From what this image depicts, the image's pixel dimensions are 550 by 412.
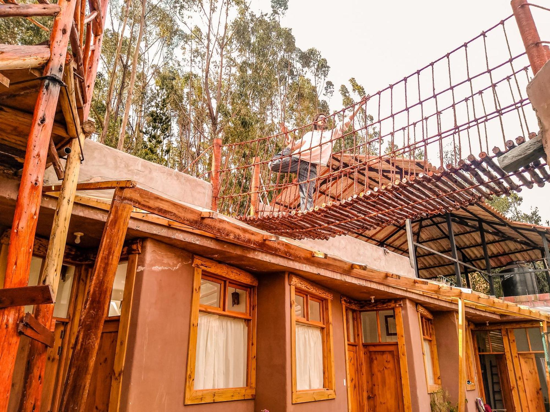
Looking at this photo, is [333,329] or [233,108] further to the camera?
[233,108]

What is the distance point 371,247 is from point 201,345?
218 inches

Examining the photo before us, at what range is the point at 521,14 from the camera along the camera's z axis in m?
2.99

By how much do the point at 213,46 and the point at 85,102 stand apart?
63.6ft

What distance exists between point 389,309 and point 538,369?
592 cm

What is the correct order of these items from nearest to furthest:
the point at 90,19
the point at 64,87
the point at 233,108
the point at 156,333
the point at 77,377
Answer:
1. the point at 77,377
2. the point at 64,87
3. the point at 90,19
4. the point at 156,333
5. the point at 233,108

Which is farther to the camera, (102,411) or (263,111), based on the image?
(263,111)

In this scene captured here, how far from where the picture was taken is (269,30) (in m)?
23.3

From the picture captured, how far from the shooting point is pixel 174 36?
2147cm

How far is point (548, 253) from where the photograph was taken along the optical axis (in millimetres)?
10719

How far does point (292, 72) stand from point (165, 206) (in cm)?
2316

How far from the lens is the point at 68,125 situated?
330 cm

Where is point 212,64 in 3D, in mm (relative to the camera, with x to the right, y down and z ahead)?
(-3447, -7761, 21469)

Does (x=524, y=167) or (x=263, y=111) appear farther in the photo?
(x=263, y=111)

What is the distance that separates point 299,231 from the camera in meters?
5.43

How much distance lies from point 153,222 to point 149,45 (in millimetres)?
19268

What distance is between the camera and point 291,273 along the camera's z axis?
246 inches

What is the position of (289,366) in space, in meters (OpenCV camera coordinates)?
(0.21, 2.34, 5.69)

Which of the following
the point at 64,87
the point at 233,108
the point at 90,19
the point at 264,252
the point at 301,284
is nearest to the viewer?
the point at 64,87

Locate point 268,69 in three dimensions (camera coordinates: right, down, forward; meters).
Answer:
(-0.36, -7.89, 22.67)

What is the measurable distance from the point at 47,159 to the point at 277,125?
1934cm

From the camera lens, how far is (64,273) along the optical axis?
4941mm

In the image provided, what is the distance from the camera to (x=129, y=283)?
4.56 meters
